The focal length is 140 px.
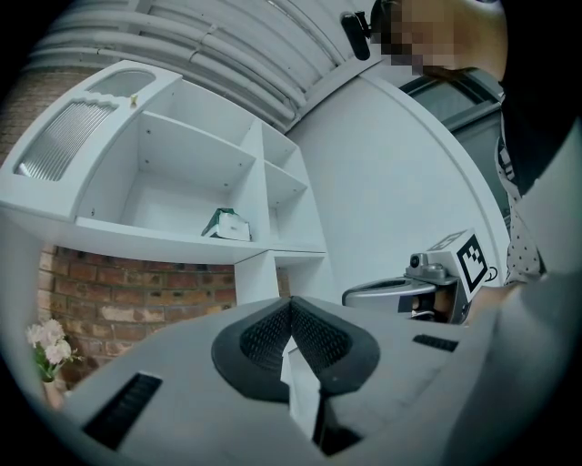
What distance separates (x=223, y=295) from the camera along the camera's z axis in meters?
0.48

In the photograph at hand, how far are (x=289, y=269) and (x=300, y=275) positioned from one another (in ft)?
0.23

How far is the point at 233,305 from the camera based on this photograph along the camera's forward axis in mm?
490

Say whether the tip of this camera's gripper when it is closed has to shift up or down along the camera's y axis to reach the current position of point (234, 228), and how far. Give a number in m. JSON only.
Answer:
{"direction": "up", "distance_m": 0.059}

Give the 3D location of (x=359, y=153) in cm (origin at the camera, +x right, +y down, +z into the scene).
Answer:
(46.8, -53.3, 80.9)

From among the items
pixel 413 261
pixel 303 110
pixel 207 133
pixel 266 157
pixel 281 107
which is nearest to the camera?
pixel 413 261

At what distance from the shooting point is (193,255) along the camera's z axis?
310 mm

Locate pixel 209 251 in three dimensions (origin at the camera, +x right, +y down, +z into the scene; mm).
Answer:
(-192, 48, 295)

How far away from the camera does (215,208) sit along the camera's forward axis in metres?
0.51

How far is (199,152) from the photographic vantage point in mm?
354

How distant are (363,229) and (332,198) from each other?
0.31 m

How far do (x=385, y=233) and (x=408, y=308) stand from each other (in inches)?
27.29

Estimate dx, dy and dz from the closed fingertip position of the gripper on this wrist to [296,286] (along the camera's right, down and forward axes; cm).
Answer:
(1.5, 20.0, 49.6)

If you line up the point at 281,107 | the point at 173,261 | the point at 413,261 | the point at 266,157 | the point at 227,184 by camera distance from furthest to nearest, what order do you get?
the point at 281,107, the point at 266,157, the point at 227,184, the point at 173,261, the point at 413,261

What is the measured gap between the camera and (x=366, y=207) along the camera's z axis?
75.4 cm

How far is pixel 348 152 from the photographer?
34.06 inches

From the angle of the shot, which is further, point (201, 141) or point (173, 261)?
point (173, 261)

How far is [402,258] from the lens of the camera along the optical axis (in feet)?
1.93

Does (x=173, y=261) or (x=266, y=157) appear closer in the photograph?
(x=173, y=261)

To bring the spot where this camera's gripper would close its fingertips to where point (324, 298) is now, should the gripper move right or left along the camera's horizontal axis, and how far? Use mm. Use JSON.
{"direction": "right", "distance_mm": 123}

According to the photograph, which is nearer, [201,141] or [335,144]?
[201,141]

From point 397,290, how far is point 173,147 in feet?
1.98

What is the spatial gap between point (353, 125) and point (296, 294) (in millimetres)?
1225

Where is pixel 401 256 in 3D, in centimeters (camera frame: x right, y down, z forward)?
(57.2, 13.0, 59.5)

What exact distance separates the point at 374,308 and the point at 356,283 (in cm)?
72.1

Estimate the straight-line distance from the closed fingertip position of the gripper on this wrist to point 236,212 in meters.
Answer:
0.44

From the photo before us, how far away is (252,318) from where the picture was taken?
0.07m
